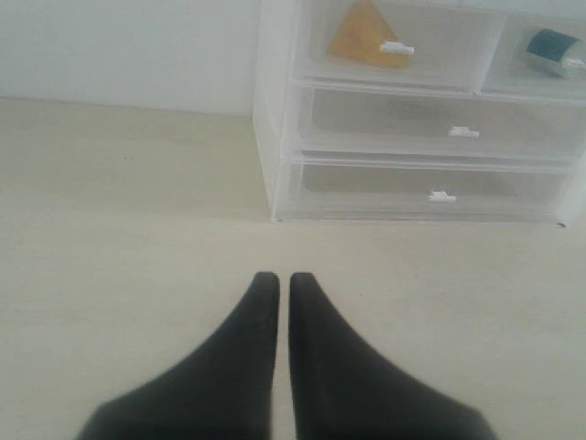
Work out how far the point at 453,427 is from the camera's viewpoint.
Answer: 52 mm
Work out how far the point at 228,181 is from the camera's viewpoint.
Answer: 527 mm
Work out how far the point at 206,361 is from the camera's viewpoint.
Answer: 73 mm
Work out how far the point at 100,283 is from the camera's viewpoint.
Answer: 368 mm
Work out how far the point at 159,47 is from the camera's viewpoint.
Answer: 602 mm
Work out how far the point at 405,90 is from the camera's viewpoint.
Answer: 413 mm
